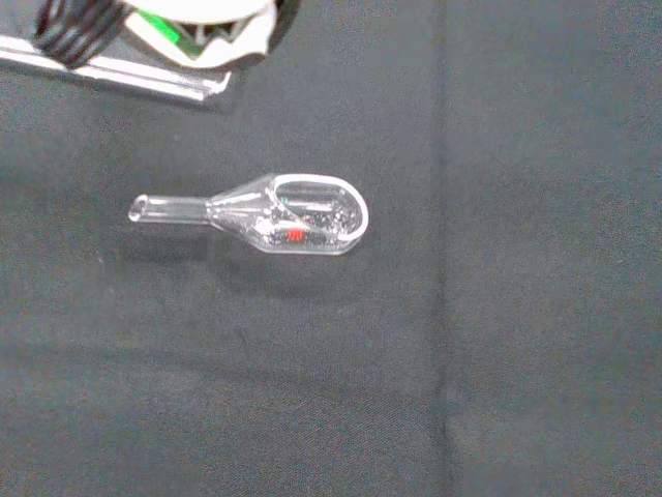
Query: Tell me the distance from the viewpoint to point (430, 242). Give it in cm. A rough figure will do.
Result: The camera is separated from point (430, 242) by 32 cm.
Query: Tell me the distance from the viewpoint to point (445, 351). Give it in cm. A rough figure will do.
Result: The camera is separated from point (445, 351) by 29 cm.
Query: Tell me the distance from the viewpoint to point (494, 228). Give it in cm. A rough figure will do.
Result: The camera is separated from point (494, 228) by 33 cm.
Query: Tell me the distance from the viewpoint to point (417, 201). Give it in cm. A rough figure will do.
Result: The camera is separated from point (417, 201) by 33 cm.
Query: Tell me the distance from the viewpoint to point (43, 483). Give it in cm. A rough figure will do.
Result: The camera is separated from point (43, 483) by 24 cm.
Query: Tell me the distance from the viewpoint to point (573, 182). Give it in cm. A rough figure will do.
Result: The camera is separated from point (573, 182) by 35 cm.
